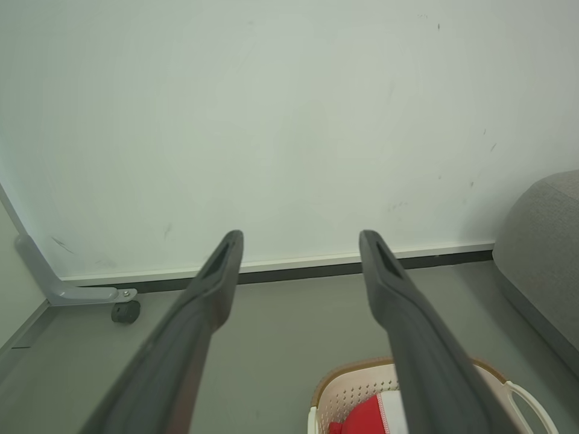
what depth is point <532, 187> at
~57.5 cm
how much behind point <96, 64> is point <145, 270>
~20.9 cm
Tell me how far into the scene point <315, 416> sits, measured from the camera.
~36.8 cm
